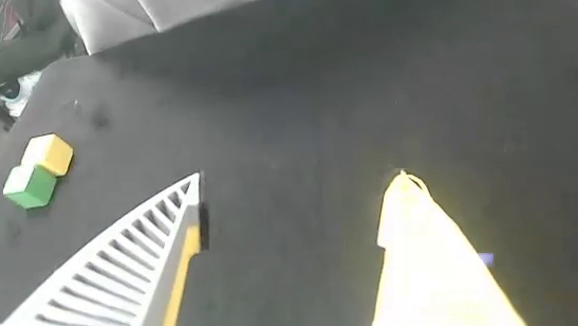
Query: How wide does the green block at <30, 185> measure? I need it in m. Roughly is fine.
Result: Just about 0.05 meters.
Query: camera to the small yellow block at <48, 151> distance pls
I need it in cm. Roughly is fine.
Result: Roughly 48 centimeters from the viewpoint.
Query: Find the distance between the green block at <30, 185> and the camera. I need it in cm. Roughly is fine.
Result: I'd say 46 centimeters.
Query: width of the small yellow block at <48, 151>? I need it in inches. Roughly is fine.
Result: That'd be about 2 inches.
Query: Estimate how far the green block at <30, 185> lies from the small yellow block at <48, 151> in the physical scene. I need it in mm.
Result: Estimated: 37 millimeters.
